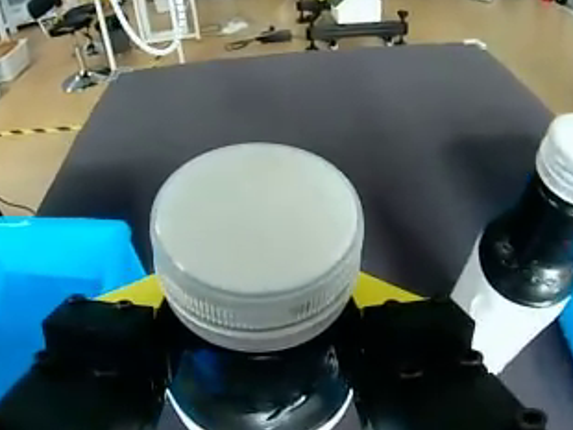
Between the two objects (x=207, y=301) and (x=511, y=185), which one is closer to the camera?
(x=207, y=301)

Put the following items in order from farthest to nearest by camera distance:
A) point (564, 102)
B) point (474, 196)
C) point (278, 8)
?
point (278, 8), point (564, 102), point (474, 196)

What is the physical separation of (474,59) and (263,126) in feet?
1.314

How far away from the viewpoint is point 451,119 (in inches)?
18.45

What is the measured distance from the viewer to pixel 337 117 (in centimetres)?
48.5

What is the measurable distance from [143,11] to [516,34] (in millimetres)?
2941

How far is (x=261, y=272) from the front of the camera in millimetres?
69

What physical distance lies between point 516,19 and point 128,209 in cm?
358.6

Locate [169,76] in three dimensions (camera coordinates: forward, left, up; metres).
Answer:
(0.588, 0.192, 0.221)

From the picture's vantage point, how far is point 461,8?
9.492ft

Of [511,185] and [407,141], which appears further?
[407,141]

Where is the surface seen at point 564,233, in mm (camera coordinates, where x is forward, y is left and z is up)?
(133, -115, -14)

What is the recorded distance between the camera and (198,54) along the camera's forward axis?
8.042 ft

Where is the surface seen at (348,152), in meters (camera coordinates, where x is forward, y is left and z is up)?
(0.435, -0.070, 0.070)

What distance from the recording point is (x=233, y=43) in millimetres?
2520

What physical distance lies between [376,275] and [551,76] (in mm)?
2553

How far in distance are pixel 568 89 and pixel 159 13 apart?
3.293 m

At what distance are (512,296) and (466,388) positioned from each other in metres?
0.114

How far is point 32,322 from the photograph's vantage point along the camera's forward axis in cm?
28.1

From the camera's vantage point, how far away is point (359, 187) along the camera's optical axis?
15.64 inches

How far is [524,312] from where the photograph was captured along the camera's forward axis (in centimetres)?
16.0

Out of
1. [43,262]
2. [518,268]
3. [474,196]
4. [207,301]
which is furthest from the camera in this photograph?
[474,196]
